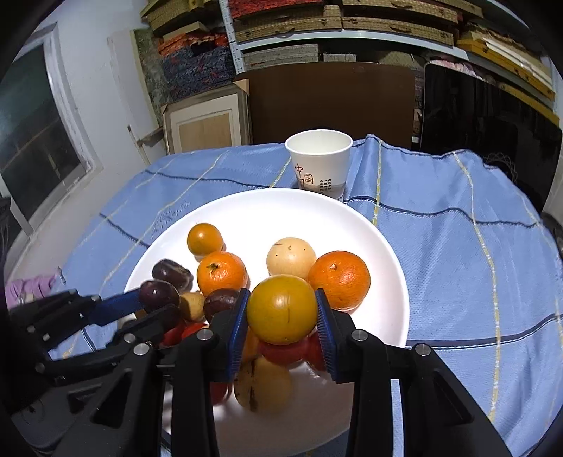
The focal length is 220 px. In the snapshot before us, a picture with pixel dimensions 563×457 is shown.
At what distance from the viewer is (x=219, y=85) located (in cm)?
102.0

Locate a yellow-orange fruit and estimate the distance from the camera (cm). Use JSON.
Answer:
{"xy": [282, 309], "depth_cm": 9.6}

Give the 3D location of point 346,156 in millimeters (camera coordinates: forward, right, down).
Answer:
(205, 65, -86)

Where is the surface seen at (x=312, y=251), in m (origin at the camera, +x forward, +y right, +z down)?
(0.182, 0.025, 0.010)

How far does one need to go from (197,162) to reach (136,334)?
41.8 cm

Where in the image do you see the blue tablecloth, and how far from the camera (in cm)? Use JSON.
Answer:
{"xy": [457, 253], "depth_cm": 18.0}

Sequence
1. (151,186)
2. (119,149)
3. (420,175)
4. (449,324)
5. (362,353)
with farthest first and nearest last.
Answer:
(119,149) > (151,186) > (420,175) > (449,324) > (362,353)

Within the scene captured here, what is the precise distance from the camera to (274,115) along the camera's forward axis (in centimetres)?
99.3

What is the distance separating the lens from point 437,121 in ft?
2.243

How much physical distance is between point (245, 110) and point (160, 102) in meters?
0.720

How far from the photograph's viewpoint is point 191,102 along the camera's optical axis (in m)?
1.029

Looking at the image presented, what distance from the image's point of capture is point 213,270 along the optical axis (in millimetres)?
166

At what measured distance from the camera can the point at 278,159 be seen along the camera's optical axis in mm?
361

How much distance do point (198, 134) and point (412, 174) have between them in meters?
1.223

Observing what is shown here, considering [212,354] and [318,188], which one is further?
[318,188]

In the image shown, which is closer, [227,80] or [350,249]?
[350,249]

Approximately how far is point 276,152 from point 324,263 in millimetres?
286

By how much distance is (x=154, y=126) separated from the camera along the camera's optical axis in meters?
1.137

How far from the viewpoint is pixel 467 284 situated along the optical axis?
0.515 feet
